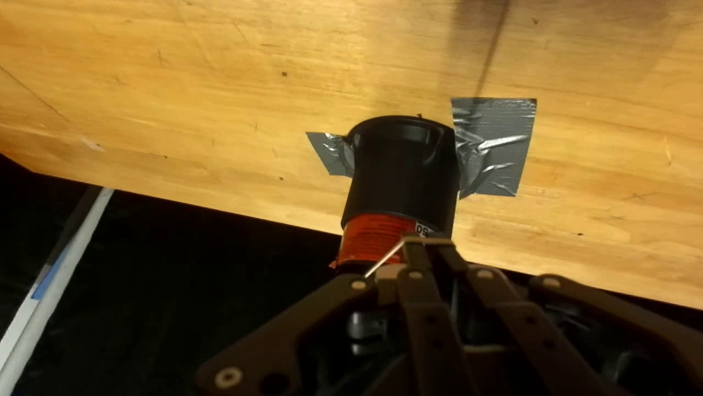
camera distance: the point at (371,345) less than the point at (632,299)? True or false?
True.

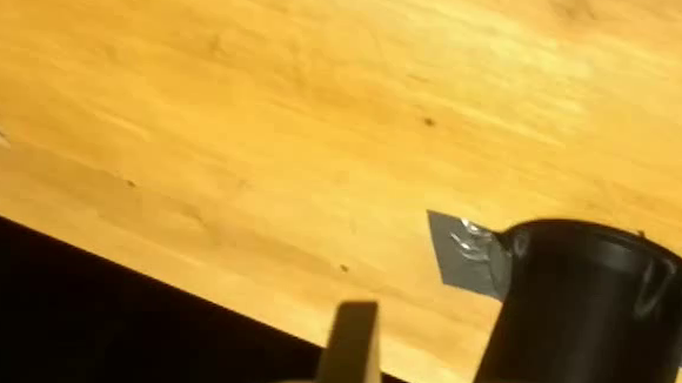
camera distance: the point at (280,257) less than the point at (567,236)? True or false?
False.

